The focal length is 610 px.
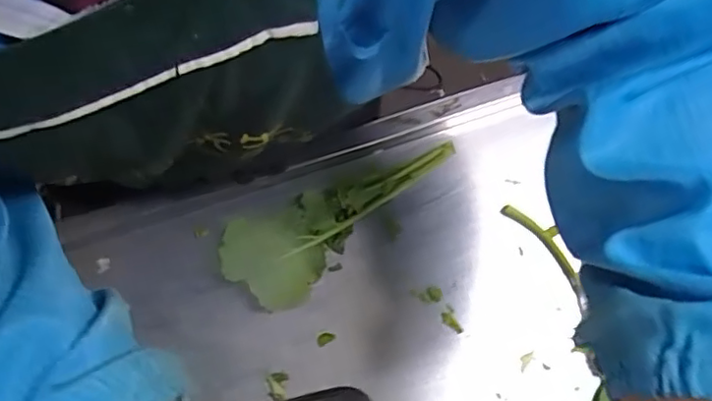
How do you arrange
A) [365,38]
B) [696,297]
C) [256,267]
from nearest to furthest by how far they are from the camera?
[696,297] < [365,38] < [256,267]

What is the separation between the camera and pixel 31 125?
256 millimetres

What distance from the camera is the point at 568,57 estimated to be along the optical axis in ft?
0.966

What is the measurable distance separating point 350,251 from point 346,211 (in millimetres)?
40

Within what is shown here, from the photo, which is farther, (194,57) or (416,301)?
(416,301)

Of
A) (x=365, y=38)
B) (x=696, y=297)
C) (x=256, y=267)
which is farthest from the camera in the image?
(x=256, y=267)

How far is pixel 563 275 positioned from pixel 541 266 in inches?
0.91

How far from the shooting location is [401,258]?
0.606 meters

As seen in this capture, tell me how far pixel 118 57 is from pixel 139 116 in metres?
0.043

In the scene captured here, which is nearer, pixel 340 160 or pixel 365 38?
pixel 365 38

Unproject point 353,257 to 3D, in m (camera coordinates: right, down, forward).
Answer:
(-0.002, 0.057, 0.602)

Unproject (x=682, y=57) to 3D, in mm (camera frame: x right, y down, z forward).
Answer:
(154, -68, 286)

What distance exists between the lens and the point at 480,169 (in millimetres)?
625

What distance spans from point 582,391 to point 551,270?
119mm

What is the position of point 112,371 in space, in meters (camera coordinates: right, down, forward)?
(-0.122, 0.086, 0.304)

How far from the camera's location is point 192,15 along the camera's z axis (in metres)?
0.246

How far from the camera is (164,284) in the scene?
0.589 m

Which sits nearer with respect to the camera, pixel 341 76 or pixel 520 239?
pixel 341 76

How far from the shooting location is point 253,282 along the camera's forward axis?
56.0 centimetres

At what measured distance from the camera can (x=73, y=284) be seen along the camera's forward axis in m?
0.340

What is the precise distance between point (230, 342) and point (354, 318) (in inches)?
4.80

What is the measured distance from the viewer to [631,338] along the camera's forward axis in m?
0.266

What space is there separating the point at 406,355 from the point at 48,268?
347mm
